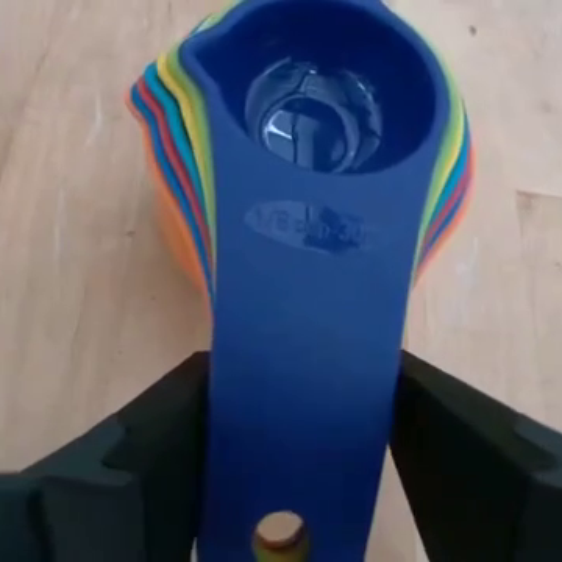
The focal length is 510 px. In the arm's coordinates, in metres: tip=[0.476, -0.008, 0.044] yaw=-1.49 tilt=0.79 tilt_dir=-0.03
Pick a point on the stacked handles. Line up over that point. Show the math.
Stacked handles: at (306, 375)
Going straight down, the gripper lands at: (292, 370)
Error right in the image ≈ -0.003 m
Error up in the image ≈ -0.008 m
Image right, in the arm's axes = (cos(yaw), sin(yaw)) = (cos(-1.49), sin(-1.49)) = (0.081, -0.997)
Image up, in the arm's axes = (-sin(yaw), cos(yaw)) = (0.997, 0.081)
Move = error right × image right + error up × image up = -0.003 × (0.081, -0.997) + (-0.008) × (0.997, 0.081) = (-0.008, 0.002) m
Goal = tip + move = (0.476, -0.008) + (-0.008, 0.002) = (0.468, -0.006) m
Distance to move = √((-0.008)² + 0.002²) = 0.008 m
Already lined up (within 0.02 m)? 0.008 < 0.02, so yes
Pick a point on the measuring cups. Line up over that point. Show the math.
Measuring cups: at (313, 141)
Going straight down, the gripper lands at: (292, 370)
Error right in the image ≈ 0.001 m
Error up in the image ≈ 0.043 m
Image right, in the arm's axes = (cos(yaw), sin(yaw)) = (cos(-1.49), sin(-1.49)) = (0.081, -0.997)
Image up, in the arm's axes = (-sin(yaw), cos(yaw)) = (0.997, 0.081)
Move = error right × image right + error up × image up = 0.001 × (0.081, -0.997) + 0.043 × (0.997, 0.081) = (0.043, 0.002) m
Goal = tip + move = (0.476, -0.008) + (0.043, 0.002) = (0.519, -0.006) m
Distance to move = √(0.043² + 0.002²) = 0.043 m
Already lined up (within 0.02 m)? 0.043 ≥ 0.02, so no
